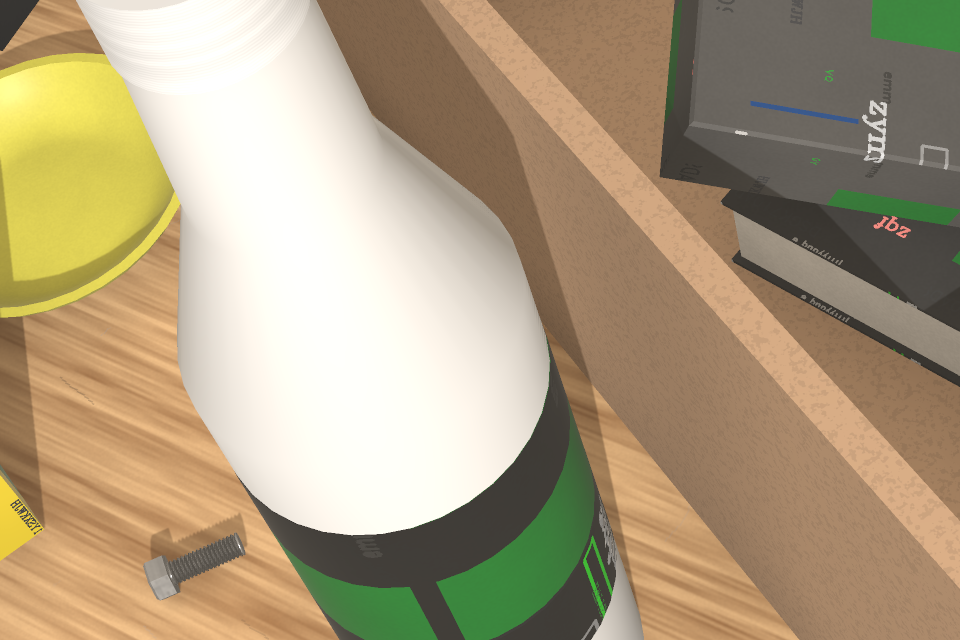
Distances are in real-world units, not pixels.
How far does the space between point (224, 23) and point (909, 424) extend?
245 millimetres

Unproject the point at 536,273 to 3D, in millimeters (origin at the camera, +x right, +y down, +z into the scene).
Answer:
(13, -11, 477)

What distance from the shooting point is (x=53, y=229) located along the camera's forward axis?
1.804 feet

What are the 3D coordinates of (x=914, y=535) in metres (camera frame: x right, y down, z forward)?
(0.068, 0.034, 0.324)

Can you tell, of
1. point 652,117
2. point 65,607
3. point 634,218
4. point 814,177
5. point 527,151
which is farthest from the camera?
point 652,117

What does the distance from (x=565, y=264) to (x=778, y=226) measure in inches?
2.35

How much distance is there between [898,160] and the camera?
1.413 feet

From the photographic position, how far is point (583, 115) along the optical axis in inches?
15.09

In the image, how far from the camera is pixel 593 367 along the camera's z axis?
480 mm

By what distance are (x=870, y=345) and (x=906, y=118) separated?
67 mm

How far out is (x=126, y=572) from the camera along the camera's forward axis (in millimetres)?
492

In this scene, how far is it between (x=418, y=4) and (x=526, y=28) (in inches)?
5.24

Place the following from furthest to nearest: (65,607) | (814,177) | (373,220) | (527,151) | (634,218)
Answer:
(65,607), (814,177), (527,151), (634,218), (373,220)

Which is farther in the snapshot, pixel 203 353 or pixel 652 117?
pixel 652 117

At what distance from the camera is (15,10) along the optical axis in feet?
1.95

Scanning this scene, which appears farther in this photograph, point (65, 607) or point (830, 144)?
point (65, 607)

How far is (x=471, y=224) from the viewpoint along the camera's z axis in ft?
1.09

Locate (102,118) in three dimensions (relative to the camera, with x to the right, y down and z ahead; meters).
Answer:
(-0.103, -0.055, 0.566)

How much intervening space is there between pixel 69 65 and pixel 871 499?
12.07 inches

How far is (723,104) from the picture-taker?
42.8 centimetres

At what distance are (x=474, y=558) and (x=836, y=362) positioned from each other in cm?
14.6

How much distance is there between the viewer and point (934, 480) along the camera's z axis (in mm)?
458

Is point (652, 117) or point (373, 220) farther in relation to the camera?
point (652, 117)
